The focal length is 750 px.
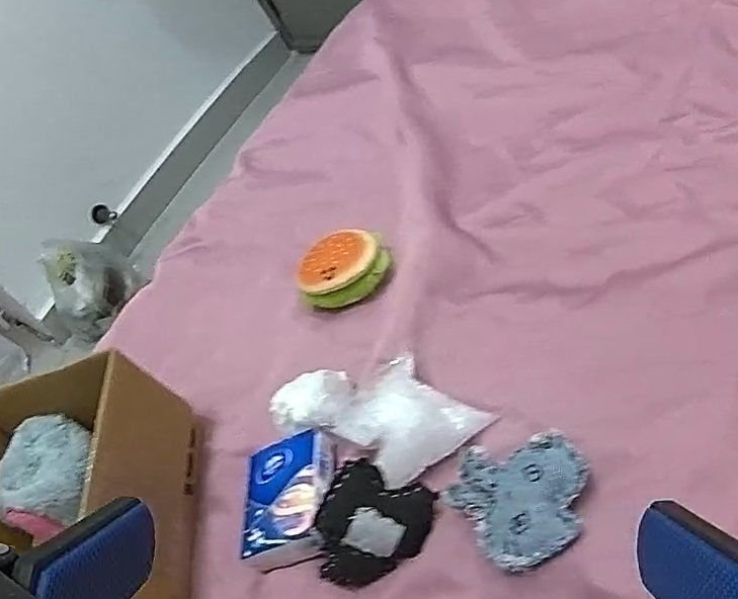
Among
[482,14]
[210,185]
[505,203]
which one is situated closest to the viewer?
[505,203]

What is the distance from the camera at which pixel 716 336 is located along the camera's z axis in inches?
13.36

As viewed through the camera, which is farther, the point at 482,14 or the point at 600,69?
the point at 482,14

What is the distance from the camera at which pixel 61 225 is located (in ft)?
4.846

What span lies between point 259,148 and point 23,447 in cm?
33.7

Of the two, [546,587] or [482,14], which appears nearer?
[546,587]

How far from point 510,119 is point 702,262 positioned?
0.195 m

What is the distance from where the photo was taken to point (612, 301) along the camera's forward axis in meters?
0.385

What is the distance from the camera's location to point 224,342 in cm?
52.8

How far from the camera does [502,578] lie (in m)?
0.323

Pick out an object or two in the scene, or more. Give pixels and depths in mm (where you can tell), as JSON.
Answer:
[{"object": "clear plastic bag", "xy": [411, 420]}, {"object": "open cardboard box", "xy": [150, 455], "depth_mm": 416}, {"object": "blue tissue pack", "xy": [284, 498], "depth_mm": 389}, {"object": "burger toy", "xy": [345, 268], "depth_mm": 471}, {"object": "white wad", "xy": [310, 397], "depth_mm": 413}, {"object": "fluffy blue plush", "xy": [38, 471], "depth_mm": 431}]

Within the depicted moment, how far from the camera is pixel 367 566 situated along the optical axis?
0.354 m

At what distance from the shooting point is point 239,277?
0.563 meters

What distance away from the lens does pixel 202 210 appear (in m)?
0.643

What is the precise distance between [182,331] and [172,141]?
119.2cm

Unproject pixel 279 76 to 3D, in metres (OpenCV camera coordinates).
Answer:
(-0.218, -0.543, 1.779)

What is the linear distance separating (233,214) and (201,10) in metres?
1.197

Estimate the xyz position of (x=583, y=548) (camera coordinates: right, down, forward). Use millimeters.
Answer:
(93, 108, 306)
